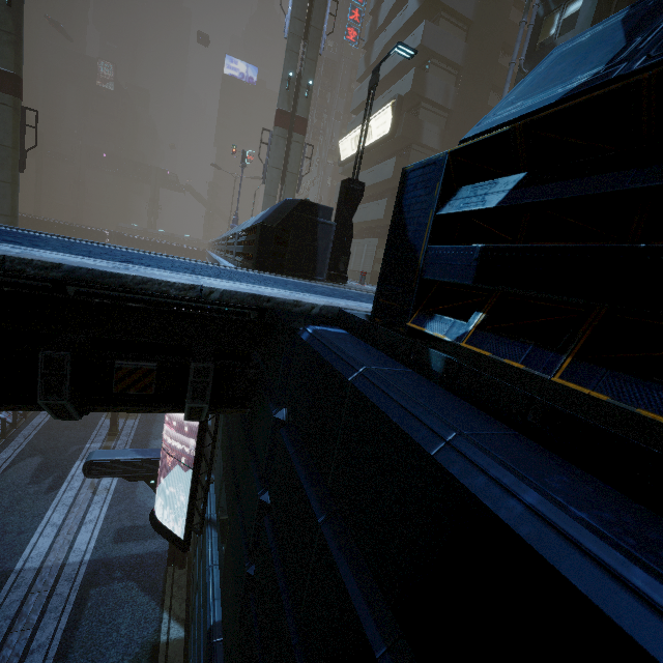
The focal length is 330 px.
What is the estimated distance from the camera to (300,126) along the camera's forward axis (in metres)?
22.6

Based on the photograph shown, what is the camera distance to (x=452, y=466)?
115 centimetres

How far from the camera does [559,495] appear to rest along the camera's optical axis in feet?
3.13

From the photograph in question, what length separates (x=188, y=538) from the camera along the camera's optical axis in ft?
28.0

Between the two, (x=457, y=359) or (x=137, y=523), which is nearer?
(x=457, y=359)

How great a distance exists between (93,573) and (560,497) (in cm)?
1699

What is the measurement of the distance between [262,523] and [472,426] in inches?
109

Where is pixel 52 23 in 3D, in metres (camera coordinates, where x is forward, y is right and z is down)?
(58.66, -49.40, -54.53)

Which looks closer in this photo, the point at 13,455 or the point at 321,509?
the point at 321,509

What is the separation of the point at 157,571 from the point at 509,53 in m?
40.3

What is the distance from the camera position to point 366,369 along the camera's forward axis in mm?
1907

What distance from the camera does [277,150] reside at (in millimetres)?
22484

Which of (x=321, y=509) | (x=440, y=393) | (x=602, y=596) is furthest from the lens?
(x=321, y=509)

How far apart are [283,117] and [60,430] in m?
24.3

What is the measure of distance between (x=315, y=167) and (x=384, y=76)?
26.1 meters

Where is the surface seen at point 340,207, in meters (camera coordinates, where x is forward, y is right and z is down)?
(9.84, 0.26, -3.67)

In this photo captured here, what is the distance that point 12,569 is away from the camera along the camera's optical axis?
38.9 feet

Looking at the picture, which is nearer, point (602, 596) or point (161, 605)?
point (602, 596)

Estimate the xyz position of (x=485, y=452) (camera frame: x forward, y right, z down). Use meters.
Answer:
(1.14, 0.53, 0.41)

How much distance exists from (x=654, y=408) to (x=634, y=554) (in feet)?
1.51

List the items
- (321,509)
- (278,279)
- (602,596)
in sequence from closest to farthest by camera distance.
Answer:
(602,596), (321,509), (278,279)

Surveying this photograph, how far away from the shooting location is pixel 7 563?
39.4 ft

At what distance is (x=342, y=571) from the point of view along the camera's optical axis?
5.76 feet
